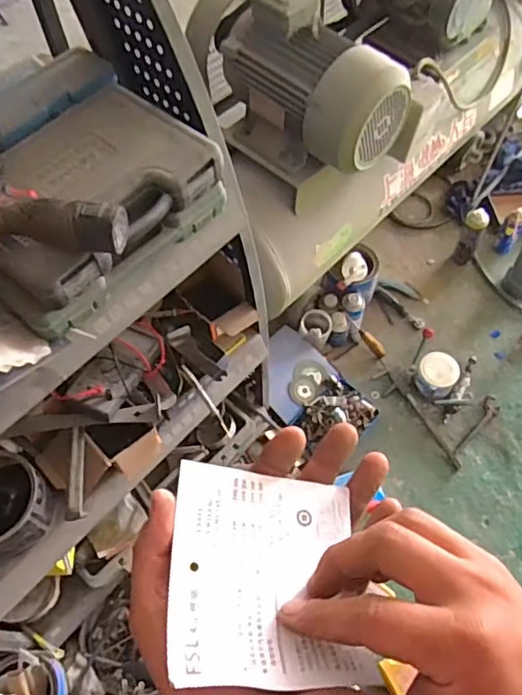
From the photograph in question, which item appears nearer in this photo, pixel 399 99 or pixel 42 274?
pixel 42 274

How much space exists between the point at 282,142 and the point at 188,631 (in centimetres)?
114.7

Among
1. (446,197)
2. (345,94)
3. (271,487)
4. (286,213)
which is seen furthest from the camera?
(446,197)

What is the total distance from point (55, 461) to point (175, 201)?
0.540 meters

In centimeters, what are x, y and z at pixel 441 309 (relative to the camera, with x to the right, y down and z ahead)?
(57.4, -12.1, 177.3)

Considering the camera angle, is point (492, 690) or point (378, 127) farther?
point (378, 127)

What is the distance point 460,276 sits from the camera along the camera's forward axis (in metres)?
1.799

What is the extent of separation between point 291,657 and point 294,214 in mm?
1149

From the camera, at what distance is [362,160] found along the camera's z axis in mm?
1179

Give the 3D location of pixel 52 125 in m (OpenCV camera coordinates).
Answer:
(-0.280, -0.297, 0.776)

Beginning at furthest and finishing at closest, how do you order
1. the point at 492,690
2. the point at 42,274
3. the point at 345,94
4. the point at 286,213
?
1. the point at 286,213
2. the point at 345,94
3. the point at 42,274
4. the point at 492,690

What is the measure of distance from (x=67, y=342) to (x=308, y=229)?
77.5 centimetres

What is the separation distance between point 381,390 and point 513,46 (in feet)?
3.790

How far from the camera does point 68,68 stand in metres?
0.815

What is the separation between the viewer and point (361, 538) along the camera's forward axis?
0.883 feet

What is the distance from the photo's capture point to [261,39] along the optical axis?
3.767ft

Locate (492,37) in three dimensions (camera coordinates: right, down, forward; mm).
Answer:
(676, -905, 1626)

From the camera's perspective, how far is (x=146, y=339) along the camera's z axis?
1037mm

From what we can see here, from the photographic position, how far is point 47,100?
0.789 metres

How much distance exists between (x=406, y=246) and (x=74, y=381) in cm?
128.0

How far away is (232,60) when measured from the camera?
1.210m

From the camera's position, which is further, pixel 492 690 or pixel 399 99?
pixel 399 99

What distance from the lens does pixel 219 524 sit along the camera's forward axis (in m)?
0.297
